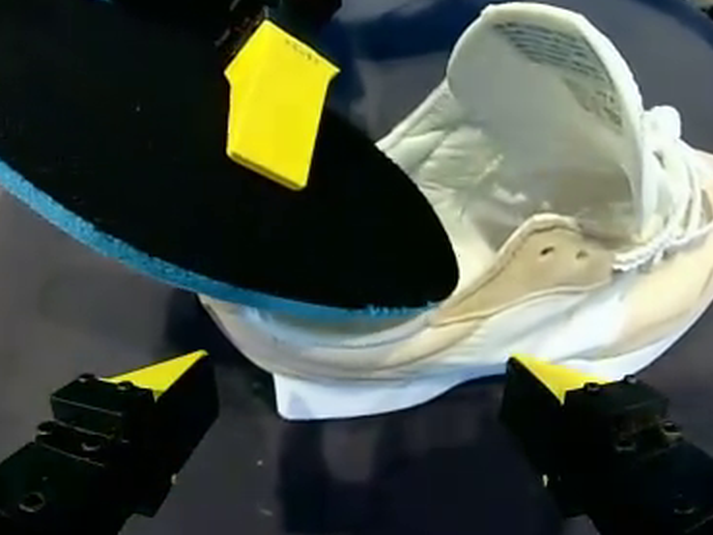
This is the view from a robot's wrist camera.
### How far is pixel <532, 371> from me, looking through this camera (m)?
0.102

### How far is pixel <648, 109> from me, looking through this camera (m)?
0.257

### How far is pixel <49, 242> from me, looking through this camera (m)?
0.314

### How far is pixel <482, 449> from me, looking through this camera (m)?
0.177

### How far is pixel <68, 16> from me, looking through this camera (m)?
0.062

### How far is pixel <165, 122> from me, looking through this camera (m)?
0.075

